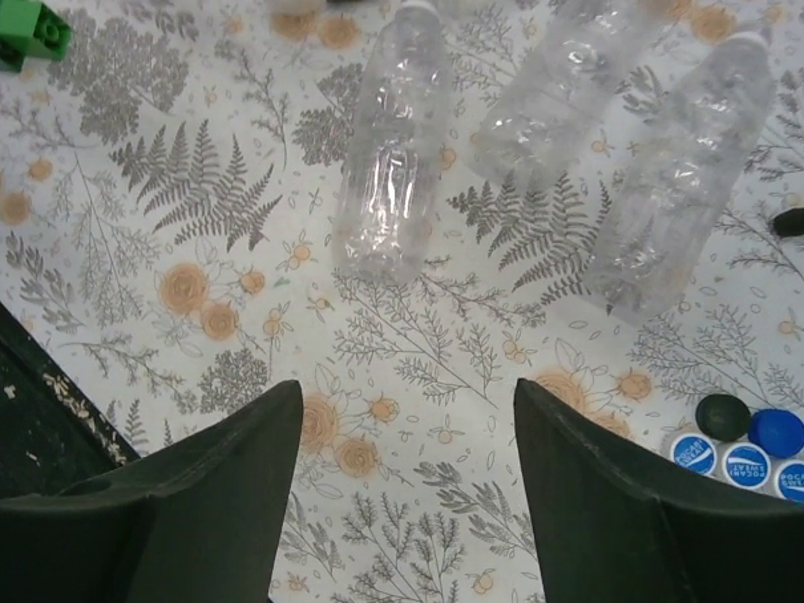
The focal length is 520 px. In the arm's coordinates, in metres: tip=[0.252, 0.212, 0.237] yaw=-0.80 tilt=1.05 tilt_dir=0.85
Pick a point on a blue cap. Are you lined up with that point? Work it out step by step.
Blue cap: pixel (779, 432)
Going straight down, the gripper lands at: (455, 406)
Offset right in the image ≈ 0.205 m
Offset up in the image ≈ -0.018 m
Image right, in the arm's axes = (cos(yaw), sin(yaw)) = (cos(-0.80), sin(-0.80)) = (0.697, -0.717)
Image up, in the arm's axes = (-sin(yaw), cos(yaw)) = (0.717, 0.697)
Move = offset right × image right + offset up × image up = 0.205 × (0.697, -0.717) + (-0.018) × (0.717, 0.697) = (0.130, -0.160) m
New position = tip + move = (0.252, 0.212) + (0.130, -0.160) = (0.382, 0.052) m
Distance to move = √(0.130² + (-0.160)²) = 0.206 m
Lined up (within 0.02 m)? 0.206 ≥ 0.02, so no
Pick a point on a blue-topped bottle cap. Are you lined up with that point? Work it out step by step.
Blue-topped bottle cap: pixel (747, 465)
Going straight down, the gripper lands at: (455, 406)
Offset right in the image ≈ 0.183 m
Offset up in the image ≈ -0.038 m
Image right, in the arm's axes = (cos(yaw), sin(yaw)) = (cos(-0.80), sin(-0.80)) = (0.697, -0.717)
Image up, in the arm's axes = (-sin(yaw), cos(yaw)) = (0.717, 0.697)
Move = offset right × image right + offset up × image up = 0.183 × (0.697, -0.717) + (-0.038) × (0.717, 0.697) = (0.100, -0.158) m
New position = tip + move = (0.252, 0.212) + (0.100, -0.158) = (0.352, 0.054) m
Distance to move = √(0.100² + (-0.158)²) = 0.187 m
Lined up (within 0.02 m)? 0.187 ≥ 0.02, so no
